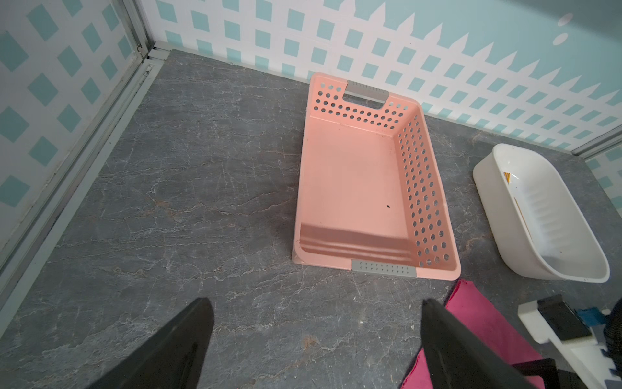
Between pixel (x=462, y=49) and pixel (x=200, y=220), which is nearer the lens?
a: pixel (x=462, y=49)
b: pixel (x=200, y=220)
Answer: b
Could you check which is nearer to the camera, pixel (x=362, y=200) or pixel (x=389, y=139)?
a: pixel (x=362, y=200)
b: pixel (x=389, y=139)
Answer: a
From this vantage point, how far off is pixel (x=421, y=256)?
a: 32.7 cm
b: 68.9 cm
Answer: a
